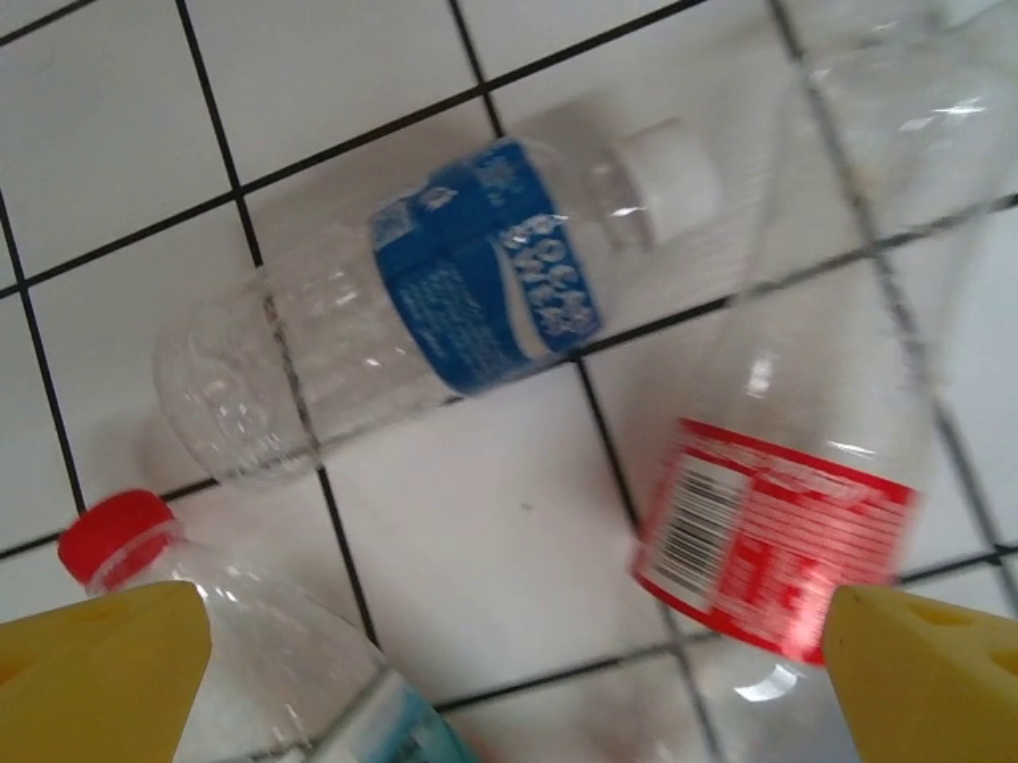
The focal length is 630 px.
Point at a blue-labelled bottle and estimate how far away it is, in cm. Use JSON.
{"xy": [477, 271], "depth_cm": 15.5}
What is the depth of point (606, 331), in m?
0.210
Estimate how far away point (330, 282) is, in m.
0.171
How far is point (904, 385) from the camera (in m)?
0.194
